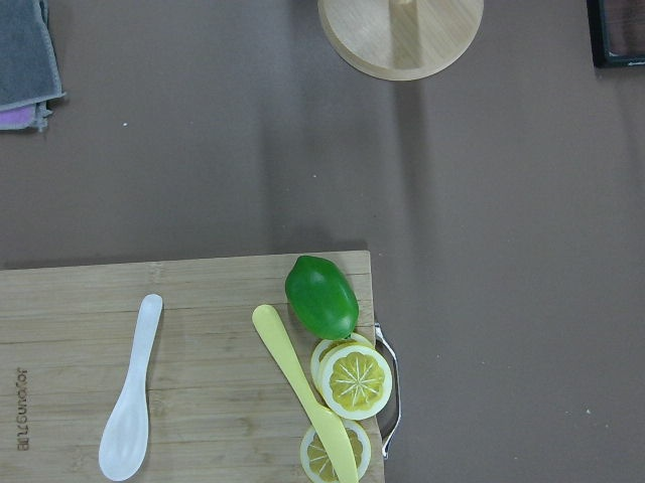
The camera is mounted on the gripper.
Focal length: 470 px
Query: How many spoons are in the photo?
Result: one
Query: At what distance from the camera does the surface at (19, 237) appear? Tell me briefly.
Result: Roughly 42.8 cm from the viewpoint.
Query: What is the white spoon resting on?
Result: a wooden cutting board
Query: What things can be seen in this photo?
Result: cutting board, white spoon, yellow knife, green lime, lemon slices, folded cloth, round wooden object, part of a black-edged object
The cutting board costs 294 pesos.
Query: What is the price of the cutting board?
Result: 294 pesos
